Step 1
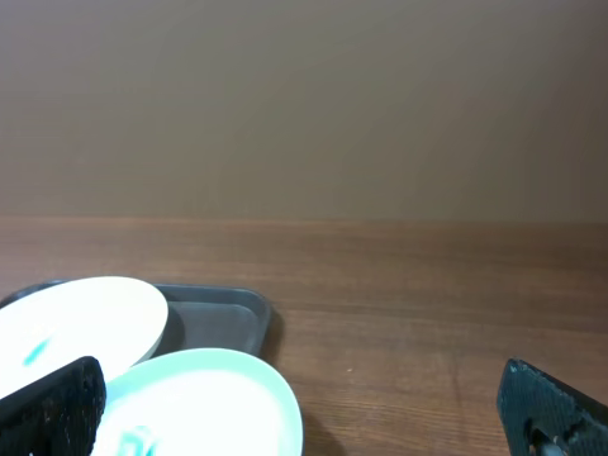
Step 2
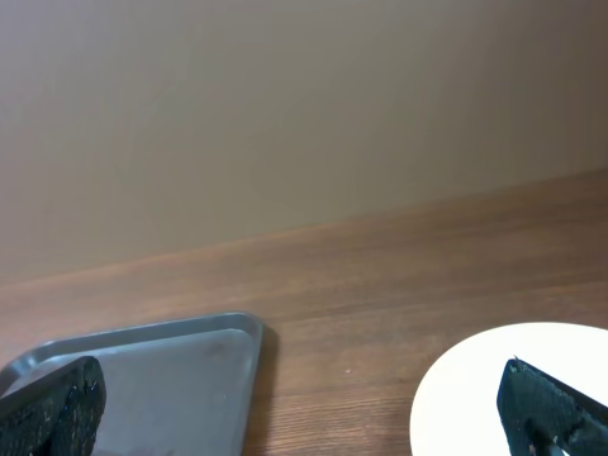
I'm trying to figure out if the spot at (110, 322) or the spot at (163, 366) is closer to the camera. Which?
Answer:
It looks like the spot at (163, 366) is nearer.
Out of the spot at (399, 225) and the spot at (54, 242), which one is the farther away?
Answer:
Probably the spot at (54, 242).
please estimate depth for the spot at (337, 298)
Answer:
450 millimetres.
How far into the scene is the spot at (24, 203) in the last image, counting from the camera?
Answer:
Maybe 636 millimetres.
